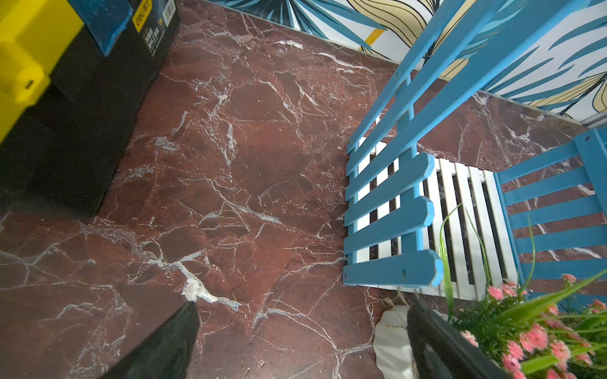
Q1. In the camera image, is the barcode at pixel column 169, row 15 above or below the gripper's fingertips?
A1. Above.

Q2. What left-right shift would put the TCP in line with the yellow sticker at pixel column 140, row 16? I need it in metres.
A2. 0.197 metres to the left.

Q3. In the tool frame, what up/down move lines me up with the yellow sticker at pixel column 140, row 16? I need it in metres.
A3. 0.146 metres up.

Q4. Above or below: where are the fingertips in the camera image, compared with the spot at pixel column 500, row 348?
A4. Above.

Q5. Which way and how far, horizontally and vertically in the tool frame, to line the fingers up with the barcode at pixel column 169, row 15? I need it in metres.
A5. 0.200 metres to the left, then 0.162 metres up.

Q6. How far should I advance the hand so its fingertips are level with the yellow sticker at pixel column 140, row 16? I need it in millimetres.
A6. Approx. 254 millimetres.

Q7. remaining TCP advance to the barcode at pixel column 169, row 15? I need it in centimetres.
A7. Approx. 33.2 centimetres.

